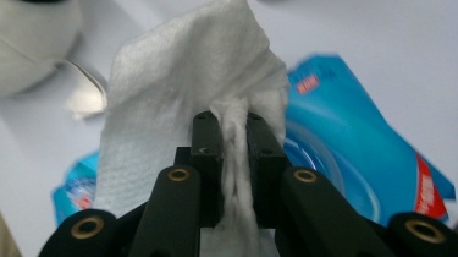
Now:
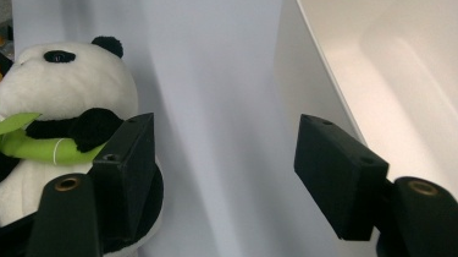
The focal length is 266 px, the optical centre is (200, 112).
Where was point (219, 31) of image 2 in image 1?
out of view
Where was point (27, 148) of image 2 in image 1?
out of view
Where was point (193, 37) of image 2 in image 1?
out of view
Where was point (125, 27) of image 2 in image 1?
out of view
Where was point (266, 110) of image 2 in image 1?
out of view
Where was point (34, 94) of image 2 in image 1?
out of view
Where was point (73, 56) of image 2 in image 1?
out of view
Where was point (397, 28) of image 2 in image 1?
out of view
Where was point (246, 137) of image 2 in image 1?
out of view
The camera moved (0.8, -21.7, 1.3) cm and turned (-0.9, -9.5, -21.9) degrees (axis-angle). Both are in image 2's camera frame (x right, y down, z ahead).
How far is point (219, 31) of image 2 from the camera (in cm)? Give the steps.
Match in image 1: out of view, so can't triangulate
Estimated depth ~ 34.7 cm
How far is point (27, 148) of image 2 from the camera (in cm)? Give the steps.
Match in image 1: out of view, so can't triangulate
Estimated depth ~ 18.6 cm
